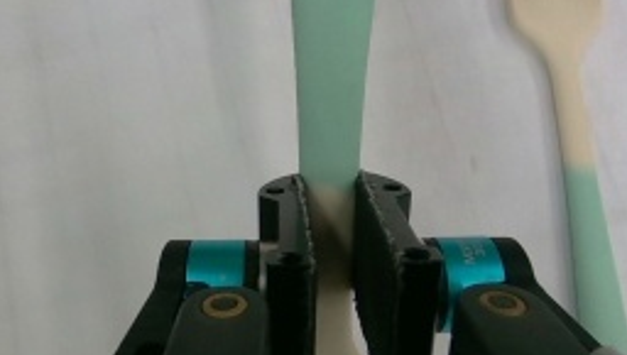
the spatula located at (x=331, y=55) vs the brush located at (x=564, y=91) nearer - The spatula.
